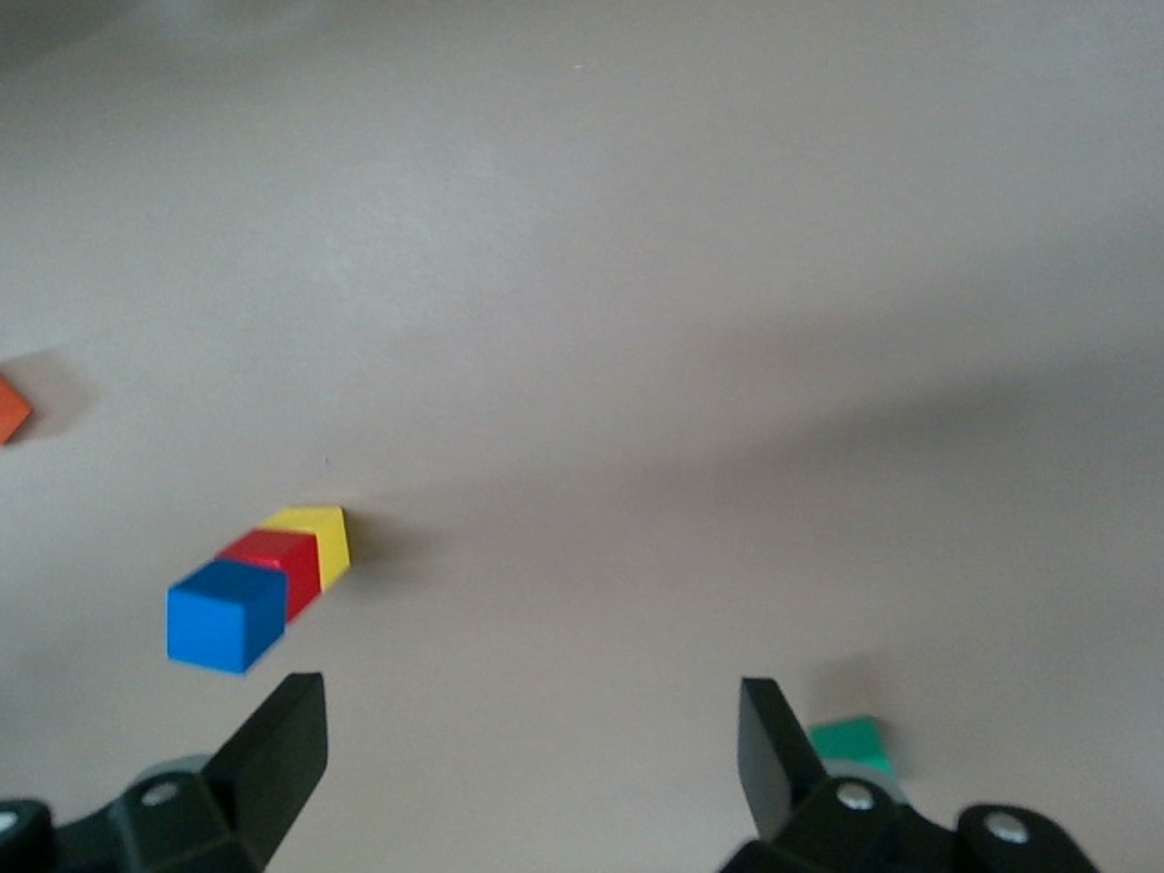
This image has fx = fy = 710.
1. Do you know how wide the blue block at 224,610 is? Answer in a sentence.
It's about 6.7 cm across.
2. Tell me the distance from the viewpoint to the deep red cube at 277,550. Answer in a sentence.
Its depth is about 47.1 cm.
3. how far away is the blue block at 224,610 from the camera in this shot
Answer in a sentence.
The camera is 40.6 cm from the blue block at 224,610.
